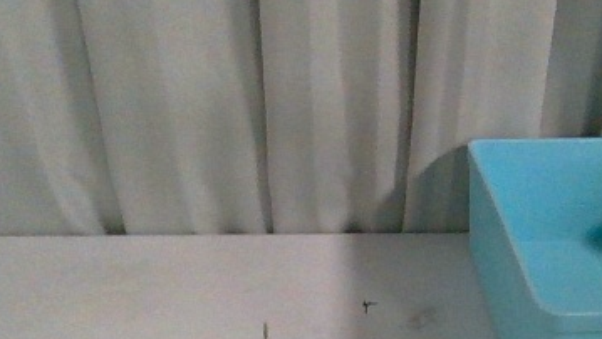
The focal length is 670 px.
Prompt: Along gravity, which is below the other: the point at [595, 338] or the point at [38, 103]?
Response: the point at [595, 338]

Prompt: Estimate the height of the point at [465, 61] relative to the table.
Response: around 17.3 cm

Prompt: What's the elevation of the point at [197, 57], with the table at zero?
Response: around 17.5 cm

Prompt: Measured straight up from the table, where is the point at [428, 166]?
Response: around 7.5 cm

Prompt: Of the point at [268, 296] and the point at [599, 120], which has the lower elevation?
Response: the point at [268, 296]

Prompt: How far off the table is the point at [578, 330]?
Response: around 9.6 cm

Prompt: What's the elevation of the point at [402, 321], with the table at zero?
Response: around 0.0 cm

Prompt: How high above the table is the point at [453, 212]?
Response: around 2.5 cm

